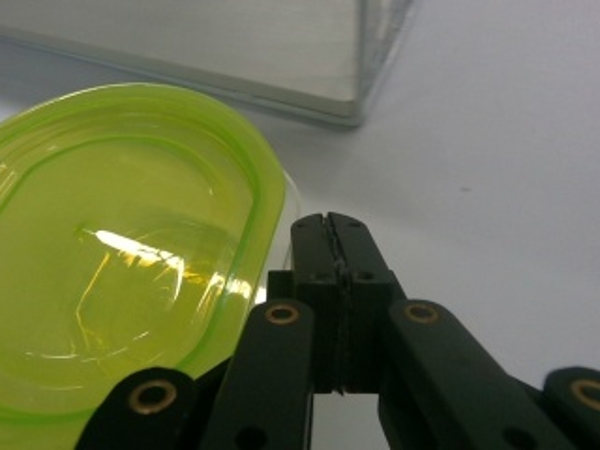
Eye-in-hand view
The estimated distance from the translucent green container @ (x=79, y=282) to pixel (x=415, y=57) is 0.191 m.
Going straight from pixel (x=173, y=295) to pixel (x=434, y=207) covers 0.110 m.
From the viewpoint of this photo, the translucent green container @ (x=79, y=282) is 0.164 m away.
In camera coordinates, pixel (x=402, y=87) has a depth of 0.202 m.
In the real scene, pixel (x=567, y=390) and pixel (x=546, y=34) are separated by 0.214 m, point to point.
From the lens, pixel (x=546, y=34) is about 0.209 m away.
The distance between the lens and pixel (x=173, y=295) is 0.156 m.
